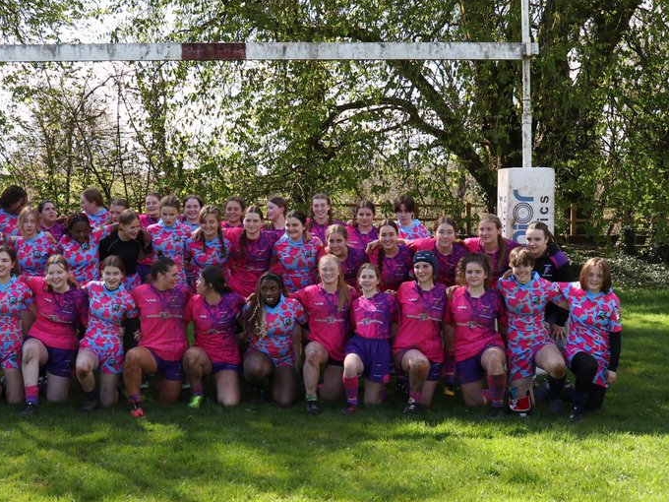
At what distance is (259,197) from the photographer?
12.6 m

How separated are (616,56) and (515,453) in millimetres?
8475

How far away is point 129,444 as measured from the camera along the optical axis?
4.96 meters

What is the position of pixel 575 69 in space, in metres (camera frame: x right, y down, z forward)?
(3.35, -2.54, 11.98)

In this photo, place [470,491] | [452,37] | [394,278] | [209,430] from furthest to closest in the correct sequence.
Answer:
[452,37] → [394,278] → [209,430] → [470,491]

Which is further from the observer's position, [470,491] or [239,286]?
[239,286]

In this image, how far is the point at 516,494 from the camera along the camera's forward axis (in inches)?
171

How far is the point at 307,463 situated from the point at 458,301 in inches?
73.4

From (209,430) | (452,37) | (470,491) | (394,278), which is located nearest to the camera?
(470,491)

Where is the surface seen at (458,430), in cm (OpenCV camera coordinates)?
(81, 118, 547)

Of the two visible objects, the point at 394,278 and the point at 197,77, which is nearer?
the point at 394,278

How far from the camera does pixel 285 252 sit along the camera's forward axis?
656 cm

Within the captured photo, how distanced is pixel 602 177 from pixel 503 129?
5.13ft

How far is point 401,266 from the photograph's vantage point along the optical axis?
6.59 meters

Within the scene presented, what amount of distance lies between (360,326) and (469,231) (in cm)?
846

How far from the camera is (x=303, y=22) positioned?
12.1 meters

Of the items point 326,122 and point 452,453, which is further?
point 326,122

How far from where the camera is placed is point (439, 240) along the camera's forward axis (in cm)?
648

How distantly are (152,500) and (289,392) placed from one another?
6.69ft

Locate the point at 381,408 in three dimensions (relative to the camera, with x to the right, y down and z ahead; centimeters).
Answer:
(33, 114, 597)

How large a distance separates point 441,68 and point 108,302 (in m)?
7.50

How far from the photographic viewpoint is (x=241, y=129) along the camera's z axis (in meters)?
12.6

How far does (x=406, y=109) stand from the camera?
1269 centimetres
